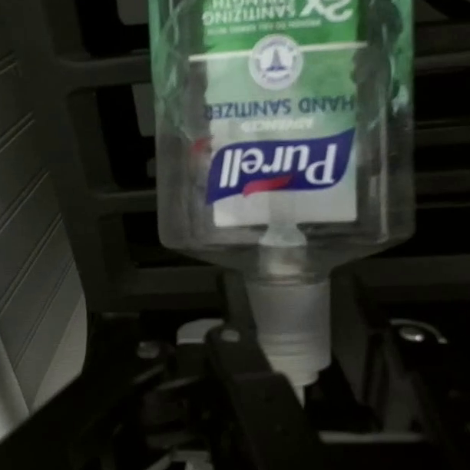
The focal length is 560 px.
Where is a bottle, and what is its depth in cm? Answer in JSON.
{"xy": [280, 40], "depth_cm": 13.5}
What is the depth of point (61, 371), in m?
0.385
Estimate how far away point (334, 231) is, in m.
0.145
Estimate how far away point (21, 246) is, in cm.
35.6
